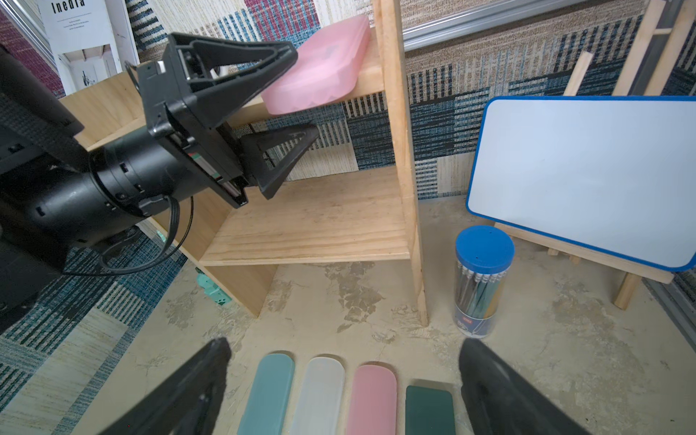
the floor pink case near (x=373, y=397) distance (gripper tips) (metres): 0.40
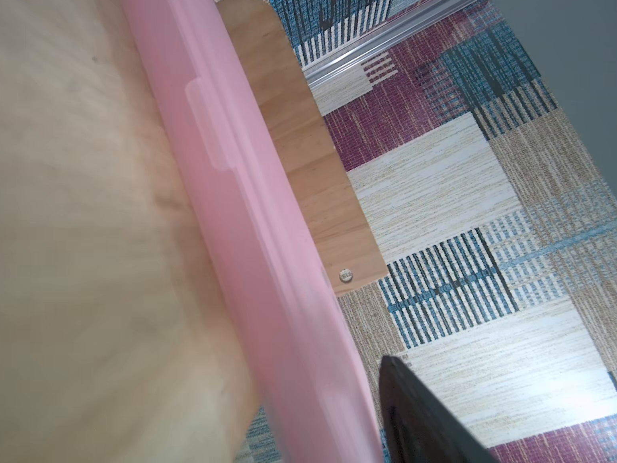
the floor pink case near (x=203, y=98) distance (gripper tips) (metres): 0.09
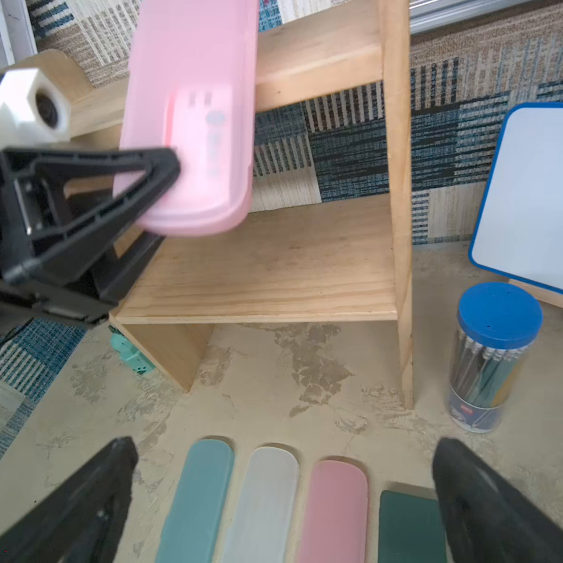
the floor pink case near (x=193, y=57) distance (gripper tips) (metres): 0.21
